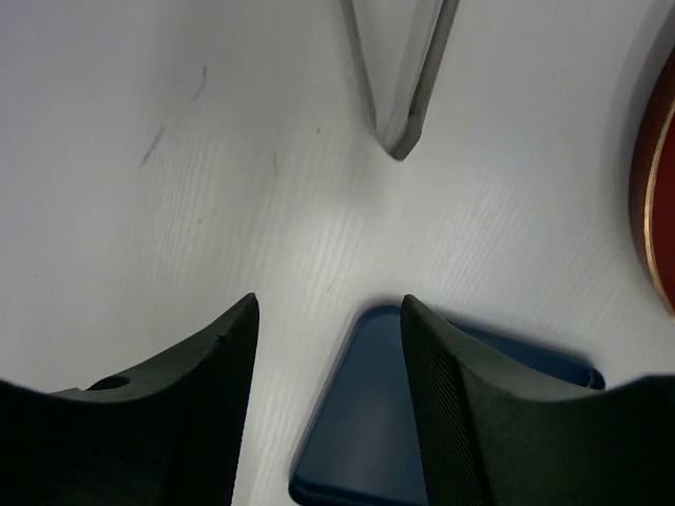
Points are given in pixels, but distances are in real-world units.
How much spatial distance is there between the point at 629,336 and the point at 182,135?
0.312 m

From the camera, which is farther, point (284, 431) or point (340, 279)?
point (284, 431)

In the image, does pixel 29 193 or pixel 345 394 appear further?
pixel 345 394

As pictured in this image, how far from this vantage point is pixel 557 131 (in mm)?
225

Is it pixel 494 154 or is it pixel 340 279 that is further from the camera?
pixel 340 279

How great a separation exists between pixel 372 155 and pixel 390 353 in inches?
5.20

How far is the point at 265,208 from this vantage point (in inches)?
9.19

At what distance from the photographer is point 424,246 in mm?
248

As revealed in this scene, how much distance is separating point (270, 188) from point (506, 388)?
0.601 ft

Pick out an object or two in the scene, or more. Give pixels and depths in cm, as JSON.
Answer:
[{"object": "navy lid", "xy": [401, 443], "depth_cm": 31.1}]

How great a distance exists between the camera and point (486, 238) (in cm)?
24.8

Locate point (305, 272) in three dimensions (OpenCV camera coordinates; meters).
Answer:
(-0.020, 0.010, 0.250)

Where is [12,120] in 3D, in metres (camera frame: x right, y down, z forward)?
(-0.166, -0.069, 0.209)

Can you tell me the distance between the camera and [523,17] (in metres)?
0.203

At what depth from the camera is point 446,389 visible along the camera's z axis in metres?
0.092

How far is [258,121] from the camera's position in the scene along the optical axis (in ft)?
0.706

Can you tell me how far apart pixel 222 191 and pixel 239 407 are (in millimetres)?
141

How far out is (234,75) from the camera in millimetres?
206
